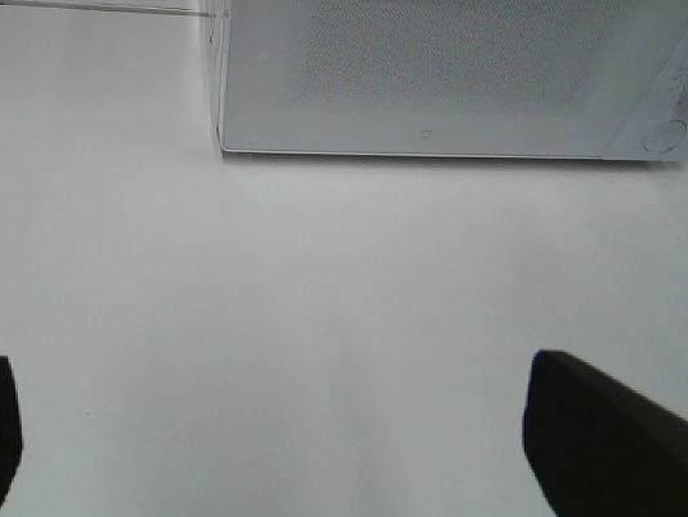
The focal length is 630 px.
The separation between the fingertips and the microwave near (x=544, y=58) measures 16.8 inches.
